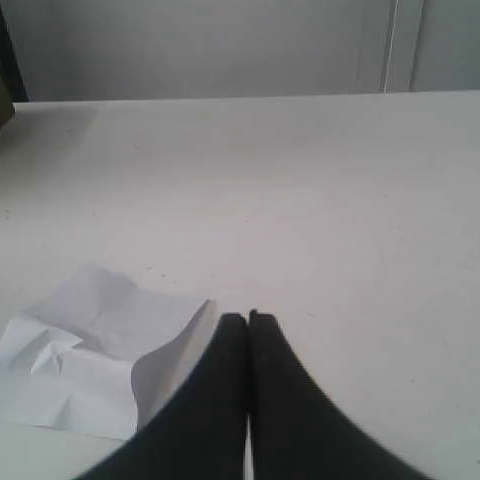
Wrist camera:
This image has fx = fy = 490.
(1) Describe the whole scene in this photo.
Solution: A dark gripper reaches in from the bottom over a mostly bare, pale tabletop. A white sheet of paper lies to the left of the gripper, with one edge curling up. Behind the table is a plain grey surface, and part of a brownish object shows at the left edge.
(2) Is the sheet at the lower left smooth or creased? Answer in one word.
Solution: Creased
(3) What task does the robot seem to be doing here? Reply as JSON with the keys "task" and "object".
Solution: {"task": "reaching for or handling an item on the table", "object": "sheet of paper"}
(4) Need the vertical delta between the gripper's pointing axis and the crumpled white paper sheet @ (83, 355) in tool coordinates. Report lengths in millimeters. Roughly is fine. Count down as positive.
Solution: +109
